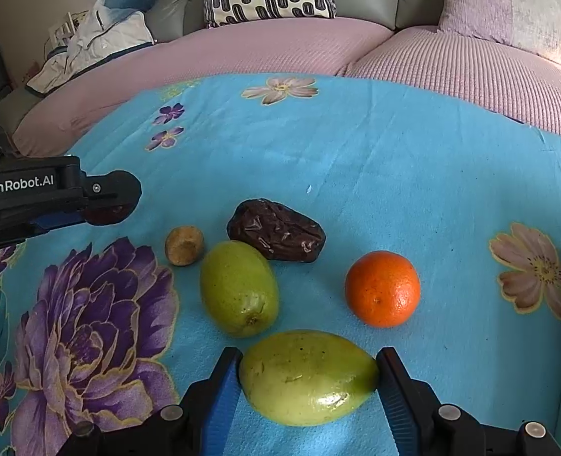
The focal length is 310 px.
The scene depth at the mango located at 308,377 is 92 millimetres.
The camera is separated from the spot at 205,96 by 351 millimetres.
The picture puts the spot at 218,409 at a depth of 77 millimetres.
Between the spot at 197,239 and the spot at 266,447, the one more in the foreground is the spot at 266,447.
